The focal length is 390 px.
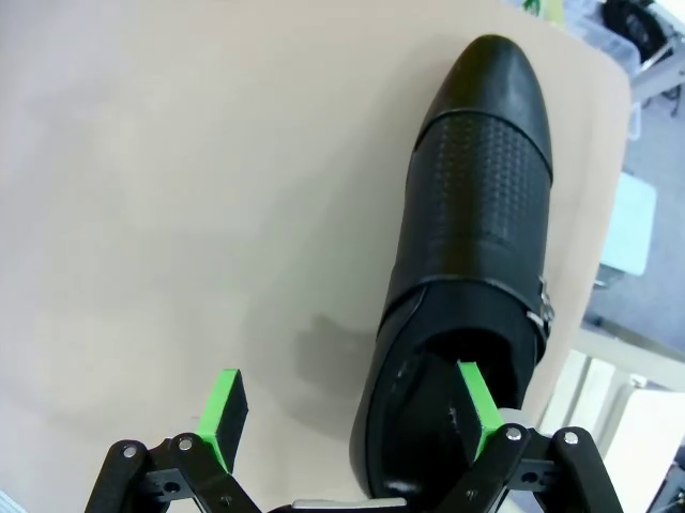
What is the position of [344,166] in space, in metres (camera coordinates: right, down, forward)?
(0.001, -0.059, 0.230)

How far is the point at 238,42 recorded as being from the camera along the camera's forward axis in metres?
0.226

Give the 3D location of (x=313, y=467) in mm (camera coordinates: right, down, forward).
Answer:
(-21, 142, 245)

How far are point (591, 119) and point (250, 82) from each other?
23.4cm

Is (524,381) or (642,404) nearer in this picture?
(524,381)

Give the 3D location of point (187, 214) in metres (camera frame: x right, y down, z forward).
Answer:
(-0.100, -0.032, 0.236)

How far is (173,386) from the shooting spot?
24.4cm

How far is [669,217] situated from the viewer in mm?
1055

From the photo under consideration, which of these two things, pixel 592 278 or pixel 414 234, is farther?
pixel 592 278

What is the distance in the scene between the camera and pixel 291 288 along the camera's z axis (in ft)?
0.776

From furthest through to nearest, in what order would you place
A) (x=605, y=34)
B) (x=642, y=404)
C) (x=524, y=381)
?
(x=605, y=34)
(x=642, y=404)
(x=524, y=381)

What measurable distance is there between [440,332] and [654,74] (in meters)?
0.631

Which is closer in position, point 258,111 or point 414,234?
point 414,234

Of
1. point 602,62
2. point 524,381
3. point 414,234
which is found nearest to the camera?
point 524,381

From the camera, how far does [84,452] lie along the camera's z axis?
254 millimetres

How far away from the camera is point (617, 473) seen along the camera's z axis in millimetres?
455

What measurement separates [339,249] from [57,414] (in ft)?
0.920

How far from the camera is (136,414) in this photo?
248 mm

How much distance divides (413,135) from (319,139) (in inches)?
2.28

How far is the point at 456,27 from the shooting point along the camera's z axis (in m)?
0.220

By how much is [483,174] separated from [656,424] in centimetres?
61.2

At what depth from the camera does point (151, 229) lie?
9.33 inches

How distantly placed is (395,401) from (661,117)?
5.234 feet
